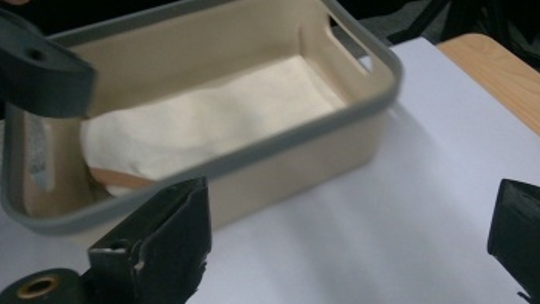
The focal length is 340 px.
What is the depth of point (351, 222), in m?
0.27
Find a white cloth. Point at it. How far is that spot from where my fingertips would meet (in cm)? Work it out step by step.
Where the fingertips would meet: pixel (342, 202), depth ≈ 11.2 cm
White cloth: pixel (153, 139), depth ≈ 29.8 cm
Forward = object depth - fingertip depth = 29.8 - 11.2 = 18.6 cm
Right of the fingertips ≈ -15.3 cm
Down from the fingertips ≈ -4.3 cm
Straight-line distance = sqrt(forward^2 + right^2 + down^2) = sqrt(18.6^2 + (-15.3)^2 + (-4.3)^2) = 24.5 cm
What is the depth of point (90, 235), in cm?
19.3
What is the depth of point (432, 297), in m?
0.23
